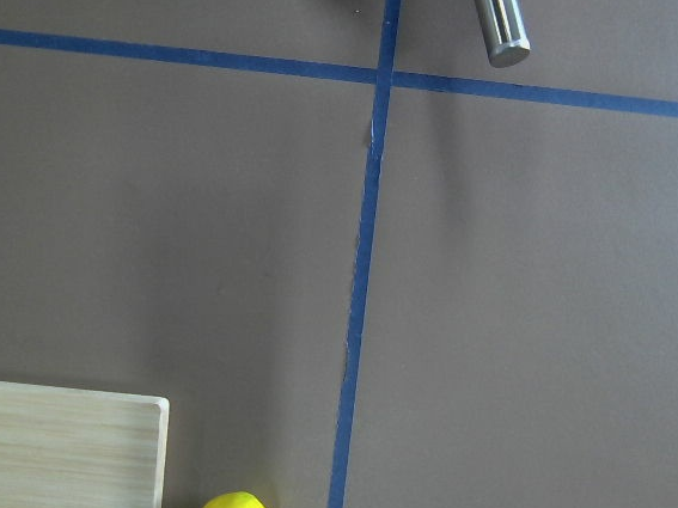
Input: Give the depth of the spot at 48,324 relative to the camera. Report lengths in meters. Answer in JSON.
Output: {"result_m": 0.377}
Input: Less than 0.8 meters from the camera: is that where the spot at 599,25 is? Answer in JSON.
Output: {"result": true}
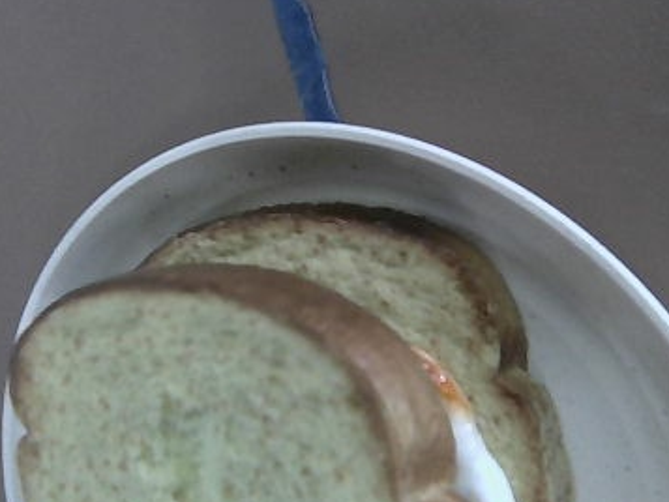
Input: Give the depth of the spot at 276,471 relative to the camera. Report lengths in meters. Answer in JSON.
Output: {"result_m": 0.155}
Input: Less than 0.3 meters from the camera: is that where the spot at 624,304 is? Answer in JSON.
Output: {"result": true}
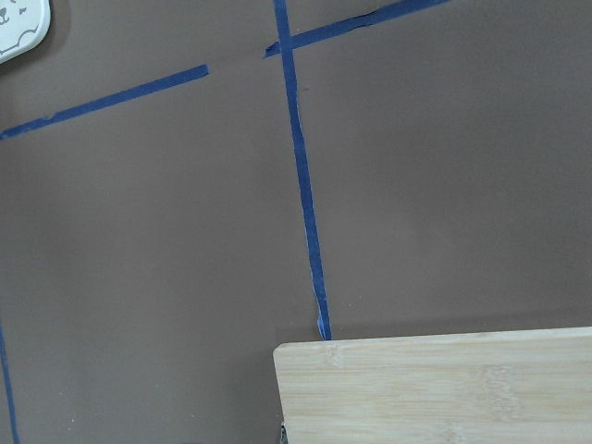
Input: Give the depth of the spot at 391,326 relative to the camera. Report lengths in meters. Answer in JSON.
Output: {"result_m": 0.321}
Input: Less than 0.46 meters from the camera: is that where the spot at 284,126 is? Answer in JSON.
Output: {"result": true}
